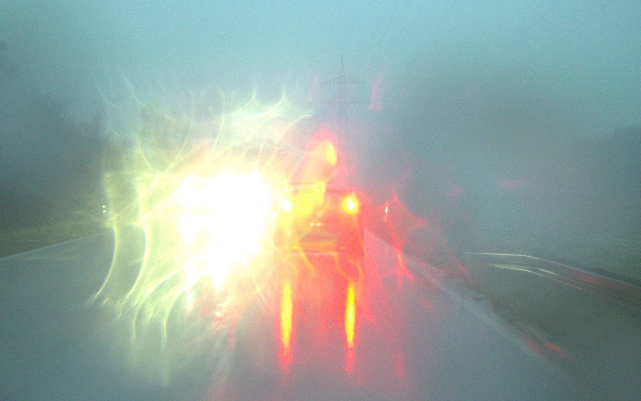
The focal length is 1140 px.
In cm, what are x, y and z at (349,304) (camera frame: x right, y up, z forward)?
(53, -188, 1996)

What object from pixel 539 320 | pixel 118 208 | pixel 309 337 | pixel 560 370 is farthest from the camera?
pixel 118 208

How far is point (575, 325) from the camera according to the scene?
11340 mm

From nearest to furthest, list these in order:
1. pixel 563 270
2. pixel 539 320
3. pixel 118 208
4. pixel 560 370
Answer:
pixel 560 370 → pixel 539 320 → pixel 563 270 → pixel 118 208

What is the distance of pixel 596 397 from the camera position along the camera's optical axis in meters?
8.24

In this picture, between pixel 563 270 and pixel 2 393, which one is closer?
pixel 2 393

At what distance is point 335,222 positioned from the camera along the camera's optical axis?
19974 millimetres

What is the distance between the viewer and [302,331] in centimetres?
2004

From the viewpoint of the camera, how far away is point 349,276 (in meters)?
20.1

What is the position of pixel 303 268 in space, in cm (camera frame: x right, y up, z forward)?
(-25, -125, 2001)

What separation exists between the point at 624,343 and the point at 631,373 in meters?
1.42

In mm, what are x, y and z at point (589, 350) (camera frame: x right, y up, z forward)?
(2429, -1372, 10247)

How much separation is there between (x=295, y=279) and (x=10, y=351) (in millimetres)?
10104

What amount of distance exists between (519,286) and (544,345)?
472 centimetres

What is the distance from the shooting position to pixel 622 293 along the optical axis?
10.3 meters

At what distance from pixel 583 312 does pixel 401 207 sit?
26.7m

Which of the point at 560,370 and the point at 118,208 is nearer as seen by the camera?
the point at 560,370

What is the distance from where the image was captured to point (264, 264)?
65.6 feet

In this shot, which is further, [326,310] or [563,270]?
[326,310]

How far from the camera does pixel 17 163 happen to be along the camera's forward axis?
141ft

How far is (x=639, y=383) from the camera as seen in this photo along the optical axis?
8.36 meters

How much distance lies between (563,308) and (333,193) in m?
8.27

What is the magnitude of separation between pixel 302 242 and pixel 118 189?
1944 cm
